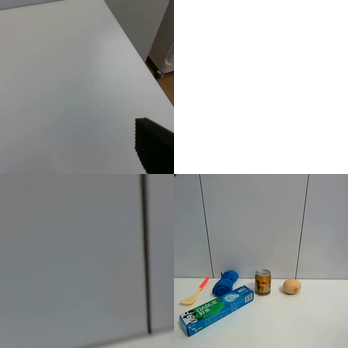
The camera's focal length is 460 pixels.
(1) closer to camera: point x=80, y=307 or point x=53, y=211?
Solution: point x=53, y=211
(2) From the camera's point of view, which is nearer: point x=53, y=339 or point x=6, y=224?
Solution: point x=6, y=224
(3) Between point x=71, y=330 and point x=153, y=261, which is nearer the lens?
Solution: point x=153, y=261
